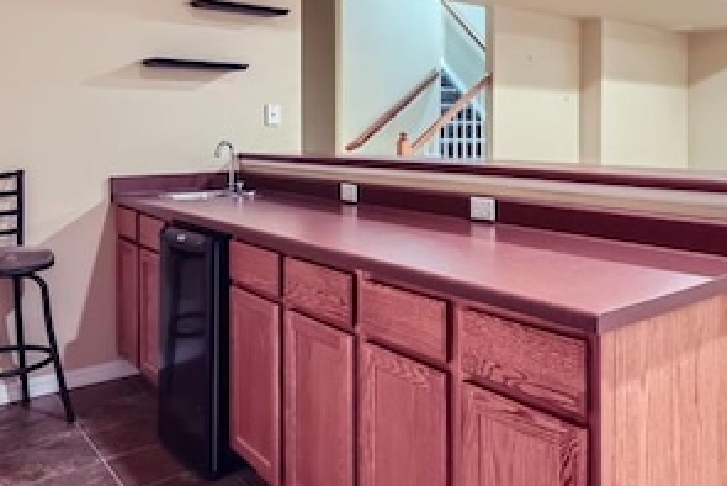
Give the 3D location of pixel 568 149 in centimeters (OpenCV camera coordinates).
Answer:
(198, -89, 645)

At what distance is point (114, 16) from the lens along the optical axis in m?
3.75

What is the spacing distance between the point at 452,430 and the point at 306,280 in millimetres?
725

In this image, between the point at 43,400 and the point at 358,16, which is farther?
the point at 358,16

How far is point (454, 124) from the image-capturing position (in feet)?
22.7

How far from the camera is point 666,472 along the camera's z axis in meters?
1.43

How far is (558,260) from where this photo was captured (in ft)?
5.62

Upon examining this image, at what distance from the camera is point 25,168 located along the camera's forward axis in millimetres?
3677

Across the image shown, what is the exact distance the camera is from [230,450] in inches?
109

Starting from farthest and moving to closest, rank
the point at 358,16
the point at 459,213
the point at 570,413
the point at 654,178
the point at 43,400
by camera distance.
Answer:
the point at 358,16, the point at 43,400, the point at 459,213, the point at 654,178, the point at 570,413

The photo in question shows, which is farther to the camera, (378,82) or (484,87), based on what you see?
(378,82)

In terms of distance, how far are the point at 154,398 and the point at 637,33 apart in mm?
5380

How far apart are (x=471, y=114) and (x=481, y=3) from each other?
1499 mm

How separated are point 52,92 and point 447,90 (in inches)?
201

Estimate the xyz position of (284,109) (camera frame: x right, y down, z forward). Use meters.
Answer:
(-0.45, -0.82, 4.35)

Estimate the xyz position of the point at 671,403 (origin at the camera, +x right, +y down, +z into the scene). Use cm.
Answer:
(65, 34, 143)

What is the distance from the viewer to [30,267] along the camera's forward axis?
323 cm

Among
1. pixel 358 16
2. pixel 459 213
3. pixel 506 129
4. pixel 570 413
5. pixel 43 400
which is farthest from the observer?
pixel 358 16

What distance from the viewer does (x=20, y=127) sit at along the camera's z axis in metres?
3.64

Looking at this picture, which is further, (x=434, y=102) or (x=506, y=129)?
(x=434, y=102)

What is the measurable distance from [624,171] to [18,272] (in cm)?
246

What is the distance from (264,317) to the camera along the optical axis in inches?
95.2

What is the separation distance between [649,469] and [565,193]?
0.89m
